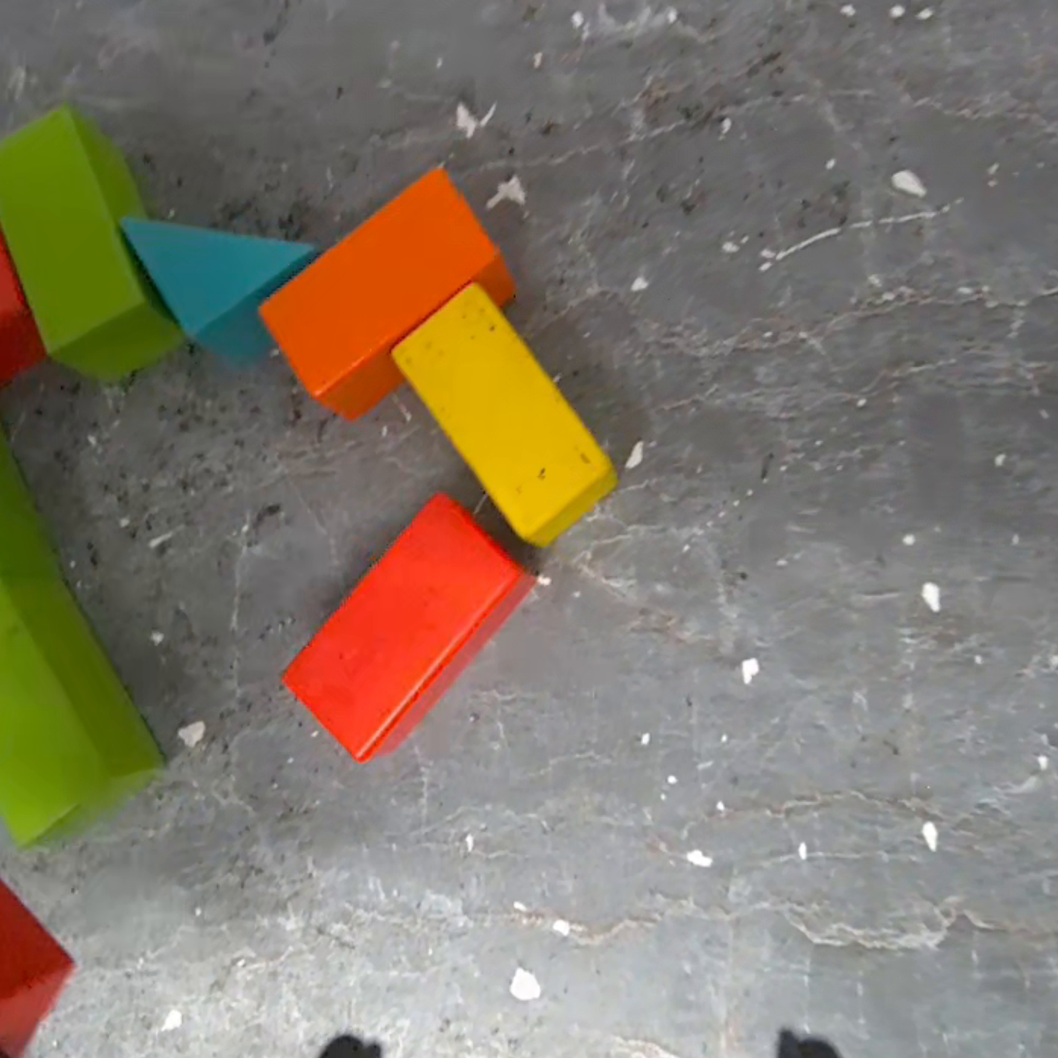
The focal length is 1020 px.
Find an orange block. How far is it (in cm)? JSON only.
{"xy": [375, 288], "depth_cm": 26.3}
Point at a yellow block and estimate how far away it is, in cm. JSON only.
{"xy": [476, 376], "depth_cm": 25.8}
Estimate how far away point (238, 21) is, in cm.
30.9
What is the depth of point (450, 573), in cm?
25.2
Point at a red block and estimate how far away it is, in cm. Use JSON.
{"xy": [446, 585], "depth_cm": 25.2}
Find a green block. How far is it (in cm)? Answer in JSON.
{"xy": [61, 187], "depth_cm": 27.7}
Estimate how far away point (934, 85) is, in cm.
28.1
